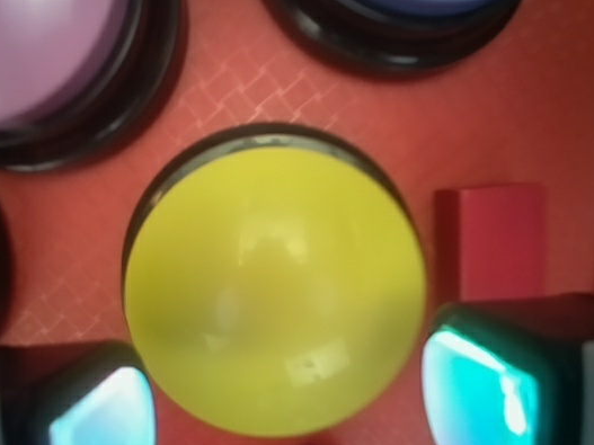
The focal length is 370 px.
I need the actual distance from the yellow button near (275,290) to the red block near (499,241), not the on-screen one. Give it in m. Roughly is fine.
0.07

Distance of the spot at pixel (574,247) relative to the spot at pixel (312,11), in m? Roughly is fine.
0.12

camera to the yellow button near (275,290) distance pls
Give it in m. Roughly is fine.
0.08

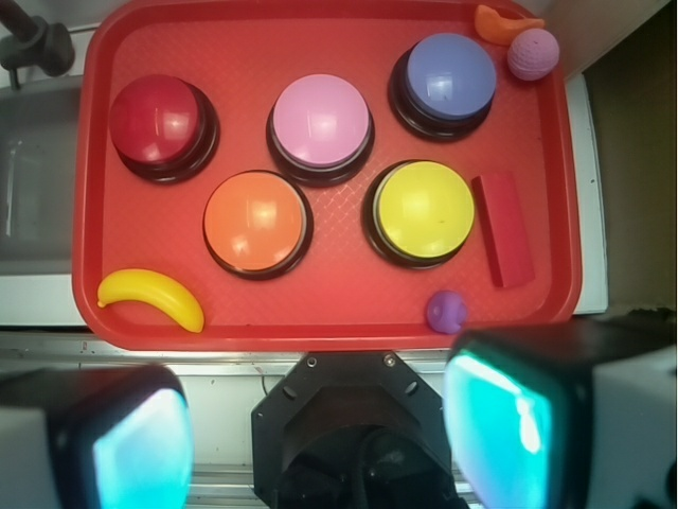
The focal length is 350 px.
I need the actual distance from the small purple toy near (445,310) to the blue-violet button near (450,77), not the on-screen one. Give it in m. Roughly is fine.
0.18

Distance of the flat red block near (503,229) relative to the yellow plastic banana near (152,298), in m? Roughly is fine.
0.28

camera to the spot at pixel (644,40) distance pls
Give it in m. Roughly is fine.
0.24

